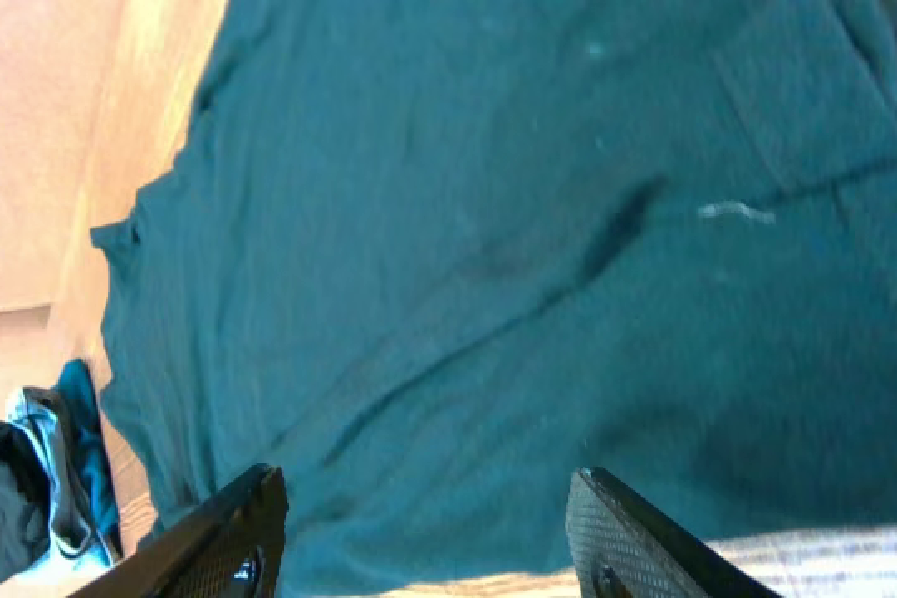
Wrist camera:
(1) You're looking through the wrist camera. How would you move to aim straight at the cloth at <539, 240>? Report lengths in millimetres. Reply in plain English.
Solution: Go 35 mm right and 17 mm up.
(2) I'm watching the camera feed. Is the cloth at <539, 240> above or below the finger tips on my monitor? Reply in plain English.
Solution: The cloth at <539, 240> appears above the finger tips in the photo.
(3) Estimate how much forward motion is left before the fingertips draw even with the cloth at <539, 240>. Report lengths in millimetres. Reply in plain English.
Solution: 89 mm from the fingertips.
